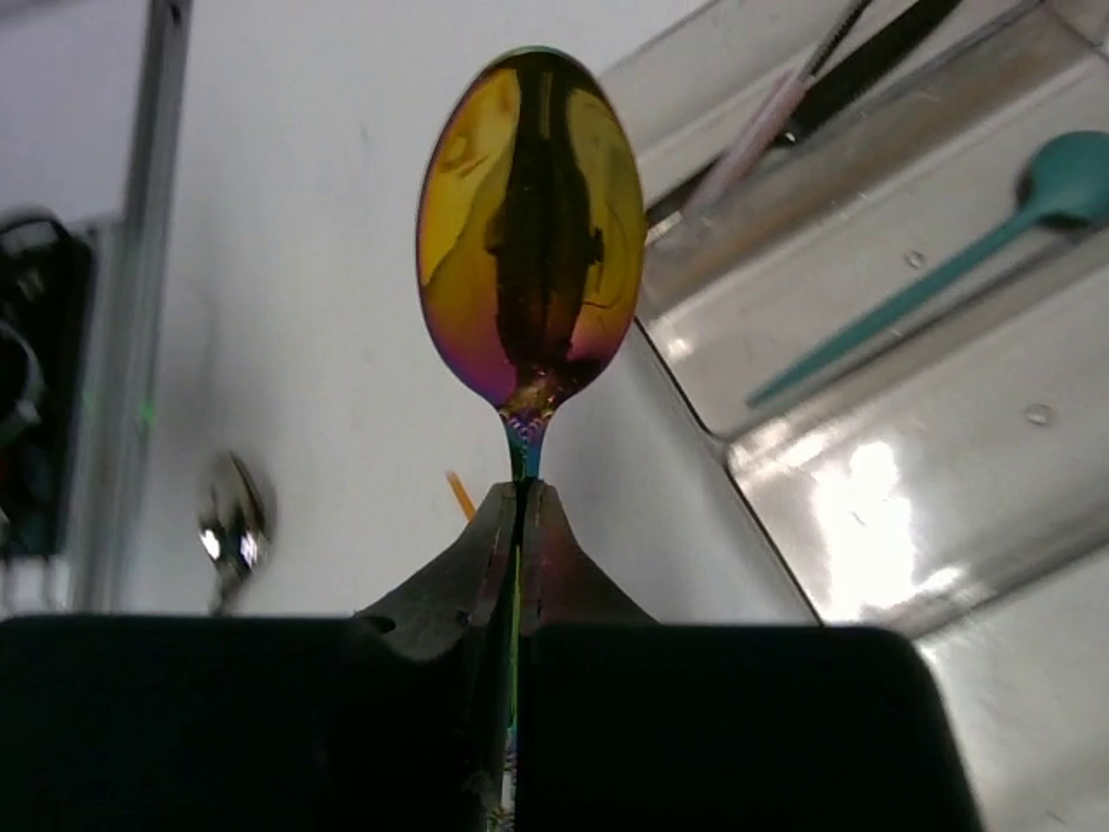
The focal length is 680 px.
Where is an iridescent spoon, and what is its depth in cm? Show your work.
Position in the image: (532, 226)
Edges: (508, 441), (551, 50)
Span in pixels = sqrt((551 - 508)^2 + (441 - 50)^2) = 393 px
True span: about 7.2 cm
Depth = focal length * true span / span in pixels = 680 * 7.2 / 393 = 12.5 cm
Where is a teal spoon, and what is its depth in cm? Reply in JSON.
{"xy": [1068, 172], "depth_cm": 25.8}
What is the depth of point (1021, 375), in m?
0.259
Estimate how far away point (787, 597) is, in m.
0.266
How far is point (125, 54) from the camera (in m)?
0.460
